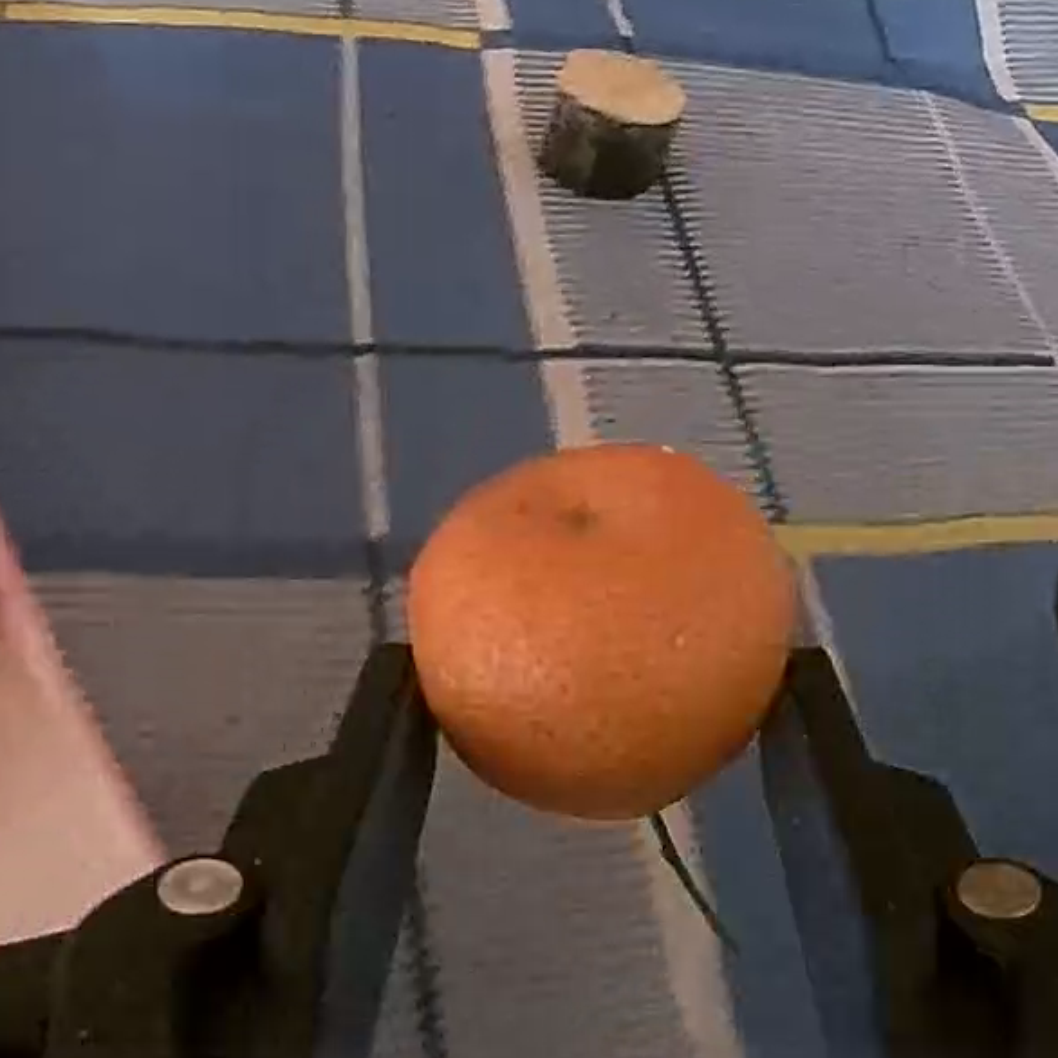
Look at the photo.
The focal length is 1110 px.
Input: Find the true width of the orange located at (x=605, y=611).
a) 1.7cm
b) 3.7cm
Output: b) 3.7cm
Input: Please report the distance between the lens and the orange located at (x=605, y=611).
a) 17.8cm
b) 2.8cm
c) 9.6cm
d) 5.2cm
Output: c) 9.6cm
